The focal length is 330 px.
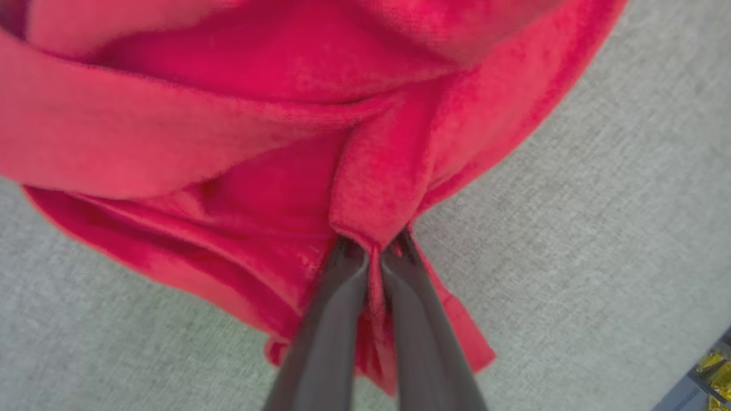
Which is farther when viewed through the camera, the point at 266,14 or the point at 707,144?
the point at 707,144

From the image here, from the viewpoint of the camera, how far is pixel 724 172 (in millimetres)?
101

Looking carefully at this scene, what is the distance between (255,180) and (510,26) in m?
0.070

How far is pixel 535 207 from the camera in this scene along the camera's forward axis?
9.5cm

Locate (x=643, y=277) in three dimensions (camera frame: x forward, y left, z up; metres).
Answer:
(0.109, -0.094, -0.024)

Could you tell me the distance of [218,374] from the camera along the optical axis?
0.330 feet

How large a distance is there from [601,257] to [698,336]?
72 millimetres

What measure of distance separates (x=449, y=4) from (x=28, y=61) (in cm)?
8.7

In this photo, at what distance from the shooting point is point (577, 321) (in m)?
0.111

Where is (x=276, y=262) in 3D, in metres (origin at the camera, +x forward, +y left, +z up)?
(0.088, 0.024, -0.015)

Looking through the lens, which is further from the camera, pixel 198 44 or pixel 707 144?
pixel 707 144

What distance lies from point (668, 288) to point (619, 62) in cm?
8.3

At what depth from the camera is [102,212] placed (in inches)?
3.23

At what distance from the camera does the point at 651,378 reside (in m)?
0.130

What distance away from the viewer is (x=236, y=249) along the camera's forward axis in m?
0.085

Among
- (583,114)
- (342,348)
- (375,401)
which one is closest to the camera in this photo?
(342,348)

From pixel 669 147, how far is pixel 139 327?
0.547 ft

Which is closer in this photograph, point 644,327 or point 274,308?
point 274,308

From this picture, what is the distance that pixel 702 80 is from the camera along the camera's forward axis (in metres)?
0.090

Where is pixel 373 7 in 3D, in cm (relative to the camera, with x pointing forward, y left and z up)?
(6.4, -0.2, 4.0)

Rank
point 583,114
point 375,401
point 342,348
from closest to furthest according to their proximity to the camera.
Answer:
point 342,348
point 583,114
point 375,401

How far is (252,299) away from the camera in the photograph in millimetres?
89

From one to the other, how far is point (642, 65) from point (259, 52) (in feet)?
0.332
